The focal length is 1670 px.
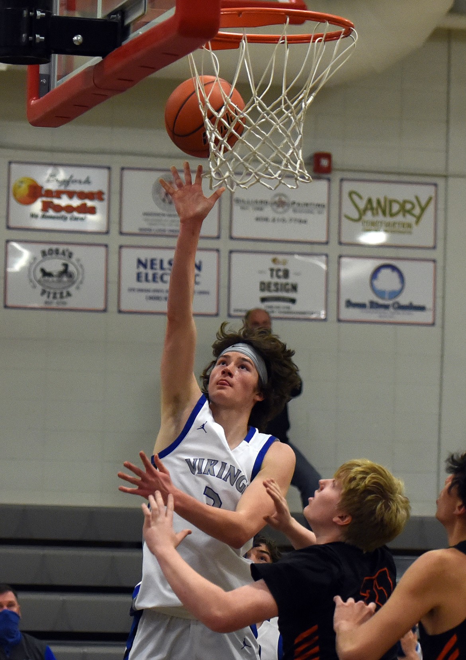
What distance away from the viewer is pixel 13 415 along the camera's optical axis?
13.4 meters

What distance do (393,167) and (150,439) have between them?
3.13 m

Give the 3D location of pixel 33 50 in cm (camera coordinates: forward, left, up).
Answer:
(498, 60, 83)

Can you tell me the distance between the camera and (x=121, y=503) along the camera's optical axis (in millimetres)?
13570

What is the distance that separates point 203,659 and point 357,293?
9.14 metres

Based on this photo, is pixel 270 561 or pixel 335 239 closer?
pixel 270 561

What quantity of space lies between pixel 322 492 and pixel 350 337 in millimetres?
9494

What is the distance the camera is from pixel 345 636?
3963mm

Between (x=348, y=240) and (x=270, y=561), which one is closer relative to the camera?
(x=270, y=561)

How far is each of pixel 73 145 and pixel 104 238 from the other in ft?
2.67

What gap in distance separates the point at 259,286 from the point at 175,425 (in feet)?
28.0

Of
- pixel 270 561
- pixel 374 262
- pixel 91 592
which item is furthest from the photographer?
pixel 374 262

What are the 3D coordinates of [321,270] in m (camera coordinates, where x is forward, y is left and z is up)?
(14.05, -0.74, 0.50)

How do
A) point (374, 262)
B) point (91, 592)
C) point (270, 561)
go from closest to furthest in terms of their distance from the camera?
1. point (270, 561)
2. point (91, 592)
3. point (374, 262)

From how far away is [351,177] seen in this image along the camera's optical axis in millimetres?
14156

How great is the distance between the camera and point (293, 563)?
13.5 ft

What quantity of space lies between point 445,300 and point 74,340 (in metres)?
3.22

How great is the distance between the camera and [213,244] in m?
13.9

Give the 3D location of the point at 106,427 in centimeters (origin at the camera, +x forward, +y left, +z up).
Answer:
(1356, 103, -79)

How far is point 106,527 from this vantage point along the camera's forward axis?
12672 millimetres

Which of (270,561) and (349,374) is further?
(349,374)

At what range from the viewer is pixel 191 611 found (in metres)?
4.03

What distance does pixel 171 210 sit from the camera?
45.2 feet
